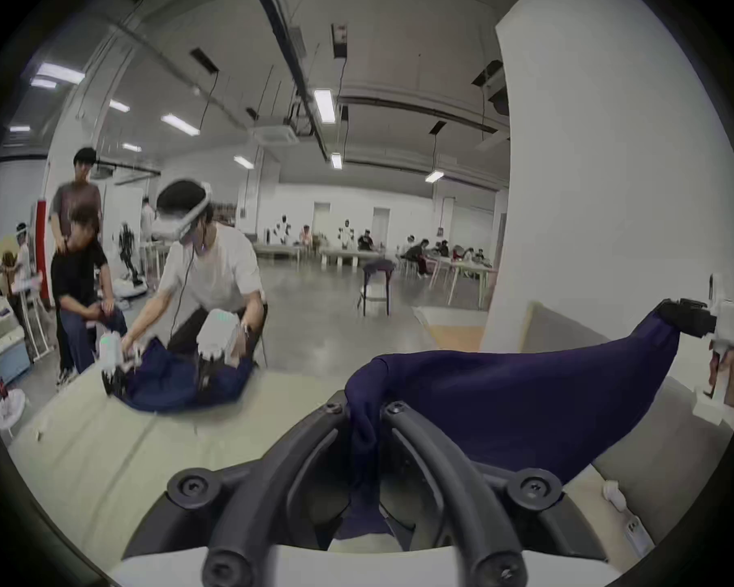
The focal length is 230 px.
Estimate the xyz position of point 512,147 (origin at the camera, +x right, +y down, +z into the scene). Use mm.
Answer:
(922, -938, 1085)

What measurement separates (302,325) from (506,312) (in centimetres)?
206.0

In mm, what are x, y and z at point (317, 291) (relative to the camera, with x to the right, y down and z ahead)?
(-871, -38, 4037)

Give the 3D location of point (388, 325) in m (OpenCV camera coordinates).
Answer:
(0.273, 0.394, 2.845)

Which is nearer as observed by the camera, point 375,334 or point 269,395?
point 269,395

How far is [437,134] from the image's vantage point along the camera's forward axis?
7.051m

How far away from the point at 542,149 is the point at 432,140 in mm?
8743

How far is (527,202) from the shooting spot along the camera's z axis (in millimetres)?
1024

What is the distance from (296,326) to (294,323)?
0.290ft

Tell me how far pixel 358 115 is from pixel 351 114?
24.4 cm

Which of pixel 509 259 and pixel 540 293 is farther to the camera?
pixel 509 259

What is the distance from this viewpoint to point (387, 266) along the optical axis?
117.37 inches

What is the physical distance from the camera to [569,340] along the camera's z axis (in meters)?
0.620

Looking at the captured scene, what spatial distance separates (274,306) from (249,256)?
7.115ft

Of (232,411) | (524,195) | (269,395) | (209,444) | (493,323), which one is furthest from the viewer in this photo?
(493,323)

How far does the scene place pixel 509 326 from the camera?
1.152 m

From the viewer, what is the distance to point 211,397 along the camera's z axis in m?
0.574

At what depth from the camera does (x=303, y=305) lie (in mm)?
3214

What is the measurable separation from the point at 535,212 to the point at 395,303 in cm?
299.5

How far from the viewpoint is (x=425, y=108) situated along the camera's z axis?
3.471 m

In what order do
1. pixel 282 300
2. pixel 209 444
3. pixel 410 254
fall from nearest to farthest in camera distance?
1. pixel 209 444
2. pixel 282 300
3. pixel 410 254

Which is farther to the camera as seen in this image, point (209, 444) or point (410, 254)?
point (410, 254)

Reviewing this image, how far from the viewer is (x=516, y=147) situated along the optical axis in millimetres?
1054
